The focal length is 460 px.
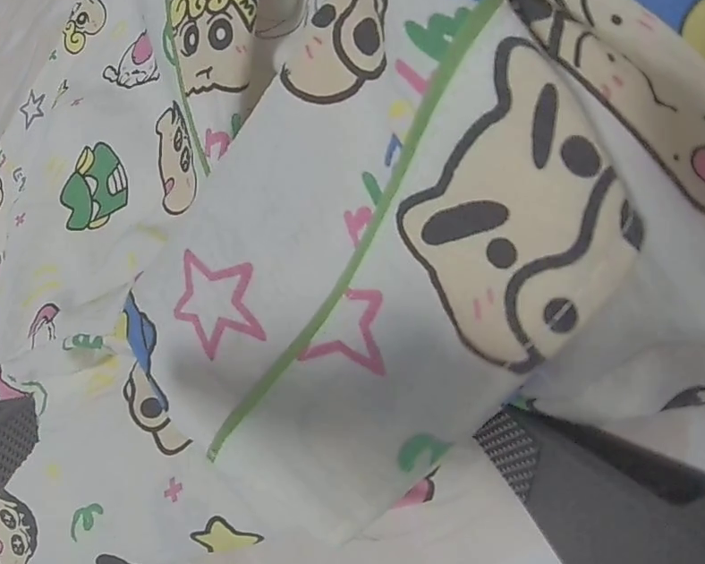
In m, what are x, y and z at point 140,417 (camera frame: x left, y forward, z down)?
(0.070, 0.149, 0.049)

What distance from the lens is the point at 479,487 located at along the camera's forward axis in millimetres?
111

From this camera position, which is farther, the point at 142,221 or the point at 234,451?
the point at 142,221

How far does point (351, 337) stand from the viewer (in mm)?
97

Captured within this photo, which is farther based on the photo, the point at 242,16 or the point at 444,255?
the point at 242,16

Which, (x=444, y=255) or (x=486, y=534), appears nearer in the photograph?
(x=444, y=255)

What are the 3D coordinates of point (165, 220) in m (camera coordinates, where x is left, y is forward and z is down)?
(0.076, 0.178, -0.023)

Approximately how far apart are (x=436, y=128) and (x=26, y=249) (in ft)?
0.769

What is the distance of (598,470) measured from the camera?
68mm

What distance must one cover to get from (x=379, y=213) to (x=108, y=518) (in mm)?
147

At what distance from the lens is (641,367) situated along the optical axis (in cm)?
9.3

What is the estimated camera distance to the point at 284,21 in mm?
122

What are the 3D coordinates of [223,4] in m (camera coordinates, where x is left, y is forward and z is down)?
(0.035, 0.113, -0.079)

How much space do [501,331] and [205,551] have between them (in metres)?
0.118

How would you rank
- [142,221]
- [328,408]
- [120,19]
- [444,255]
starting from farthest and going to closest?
[120,19], [142,221], [328,408], [444,255]

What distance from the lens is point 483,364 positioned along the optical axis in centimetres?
8.4

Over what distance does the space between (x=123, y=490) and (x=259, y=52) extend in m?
0.153

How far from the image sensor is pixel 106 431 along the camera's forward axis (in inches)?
6.03

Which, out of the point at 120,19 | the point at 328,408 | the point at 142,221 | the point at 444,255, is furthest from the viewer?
the point at 120,19

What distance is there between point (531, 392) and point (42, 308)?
21.6 centimetres

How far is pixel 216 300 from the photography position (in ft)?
0.354

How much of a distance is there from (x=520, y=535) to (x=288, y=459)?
2.28 inches

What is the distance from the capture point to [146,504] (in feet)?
0.467
